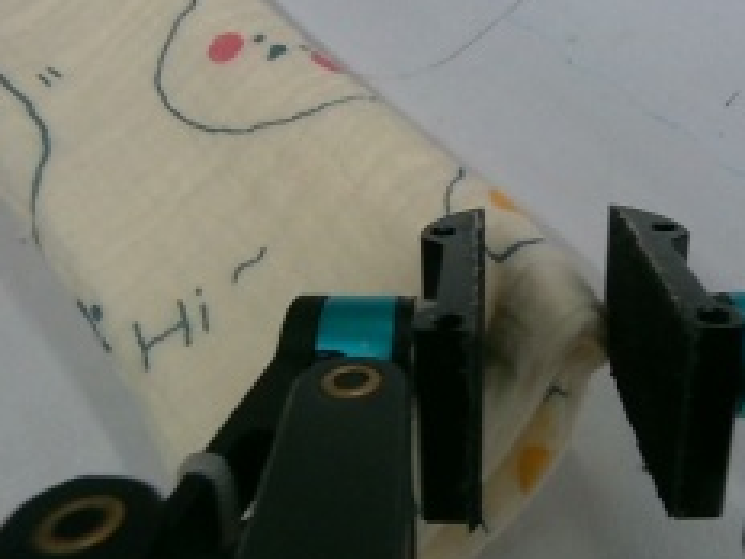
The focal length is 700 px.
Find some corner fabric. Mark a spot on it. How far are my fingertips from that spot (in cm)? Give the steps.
Where the fingertips would meet: at (529, 284), depth: about 11.2 cm
Corner fabric: at (216, 181), depth: about 12.7 cm
Ahead = object depth - fingertip depth = 12.7 - 11.2 = 1.5 cm
Right of the fingertips: about -5.6 cm
Down from the fingertips: about -1.8 cm
Distance = sqrt(ahead^2 + right^2 + down^2) = sqrt(1.5^2 + (-5.6)^2 + (-1.8)^2) = 6.1 cm
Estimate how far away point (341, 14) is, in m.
0.176
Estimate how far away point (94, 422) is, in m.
0.142
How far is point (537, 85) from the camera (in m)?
0.156
